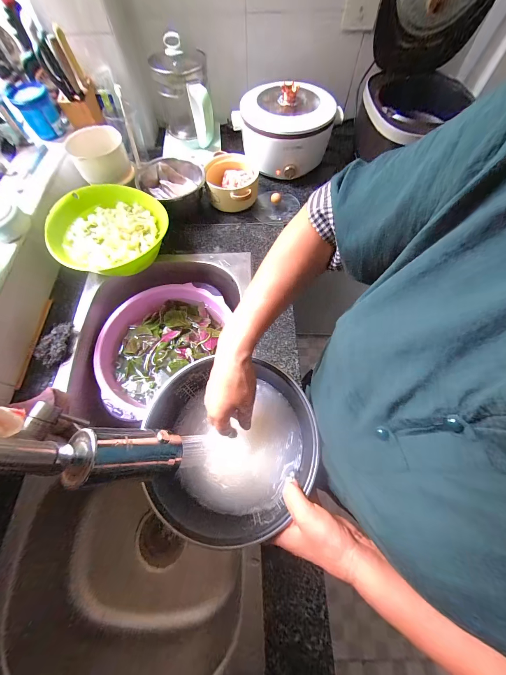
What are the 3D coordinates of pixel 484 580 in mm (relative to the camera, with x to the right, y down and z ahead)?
(141, 148, 151)

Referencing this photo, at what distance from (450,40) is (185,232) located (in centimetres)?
89.4

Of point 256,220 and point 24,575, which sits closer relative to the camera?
point 24,575

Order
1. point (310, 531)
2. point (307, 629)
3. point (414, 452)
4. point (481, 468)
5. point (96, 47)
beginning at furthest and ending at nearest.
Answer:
point (96, 47)
point (307, 629)
point (310, 531)
point (414, 452)
point (481, 468)

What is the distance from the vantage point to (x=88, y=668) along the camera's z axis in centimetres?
38.1

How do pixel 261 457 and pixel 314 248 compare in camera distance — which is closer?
pixel 314 248

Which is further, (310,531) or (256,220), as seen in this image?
(256,220)

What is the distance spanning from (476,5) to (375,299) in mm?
1006

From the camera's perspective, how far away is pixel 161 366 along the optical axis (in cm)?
59.4

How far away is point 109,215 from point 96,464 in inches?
24.19

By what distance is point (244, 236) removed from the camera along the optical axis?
2.200 ft

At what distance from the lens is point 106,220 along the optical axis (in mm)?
606

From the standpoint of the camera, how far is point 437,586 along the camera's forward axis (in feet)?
0.572

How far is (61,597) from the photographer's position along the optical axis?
444 millimetres

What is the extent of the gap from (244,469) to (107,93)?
1003 millimetres

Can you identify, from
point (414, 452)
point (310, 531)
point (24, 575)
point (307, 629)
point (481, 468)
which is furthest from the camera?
point (24, 575)

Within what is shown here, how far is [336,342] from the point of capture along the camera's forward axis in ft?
0.933

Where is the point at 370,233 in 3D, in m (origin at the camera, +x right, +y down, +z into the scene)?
(0.115, -0.101, 0.243)

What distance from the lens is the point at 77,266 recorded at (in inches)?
20.43

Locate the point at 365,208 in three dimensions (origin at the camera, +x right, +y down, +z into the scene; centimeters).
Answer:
(11.0, -12.6, 24.2)

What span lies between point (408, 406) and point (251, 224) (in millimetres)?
619

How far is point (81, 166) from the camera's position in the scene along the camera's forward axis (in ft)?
2.050

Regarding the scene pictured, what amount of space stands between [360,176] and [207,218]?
1.743 feet
